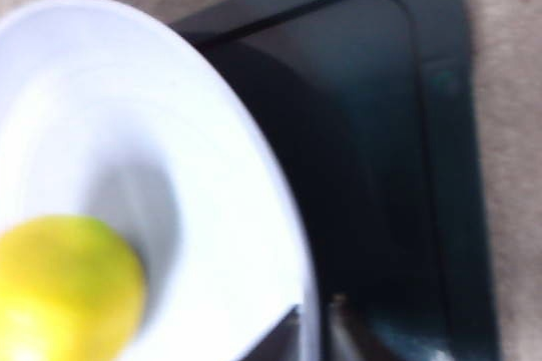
Scanning the image from right to left, would you reach the lemon at (59,310) after or before the gripper?
Answer:
After.
Of the two sideways gaps around the lemon at (59,310), is the gap to the left border the larger one?
Answer:
No.
